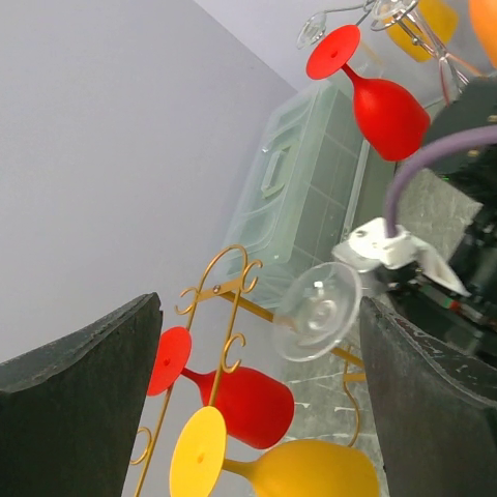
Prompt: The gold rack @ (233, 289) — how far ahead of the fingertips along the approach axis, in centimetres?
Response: 17.7 cm

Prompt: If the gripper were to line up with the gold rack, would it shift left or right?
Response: left

